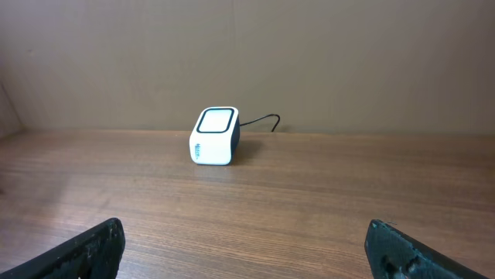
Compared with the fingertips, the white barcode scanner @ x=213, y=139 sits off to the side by 7cm to the left.
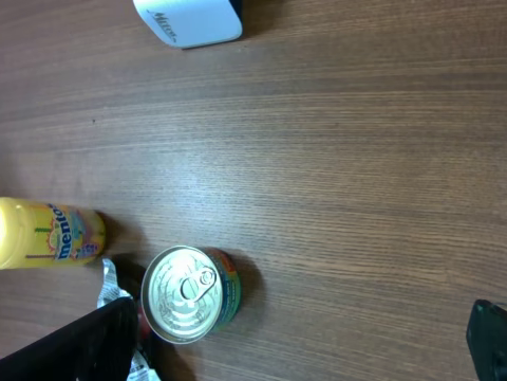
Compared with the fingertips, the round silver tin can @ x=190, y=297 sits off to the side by 9cm to the left.
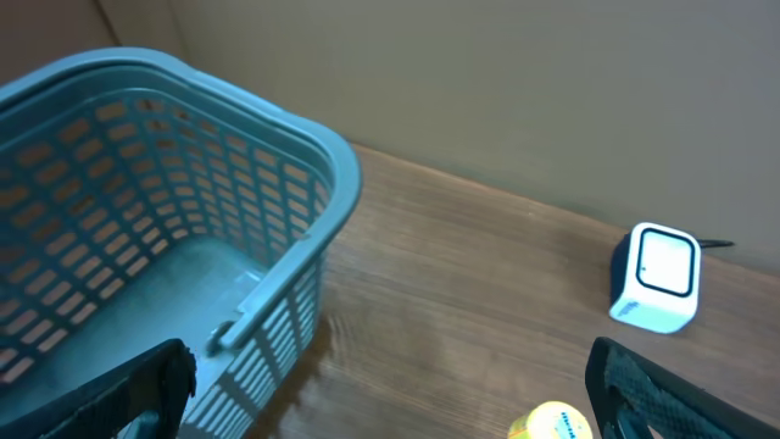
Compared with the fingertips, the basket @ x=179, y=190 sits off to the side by 25cm to the left.
